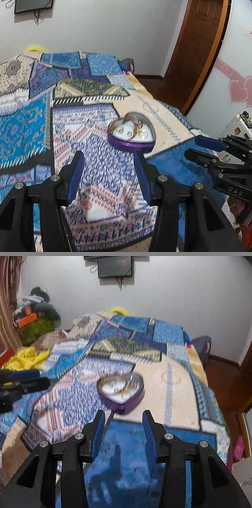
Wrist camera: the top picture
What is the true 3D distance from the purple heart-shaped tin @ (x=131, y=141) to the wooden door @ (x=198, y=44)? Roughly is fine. approx. 197 cm
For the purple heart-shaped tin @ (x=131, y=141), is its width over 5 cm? yes
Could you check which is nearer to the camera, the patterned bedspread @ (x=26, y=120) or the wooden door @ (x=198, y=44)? the patterned bedspread
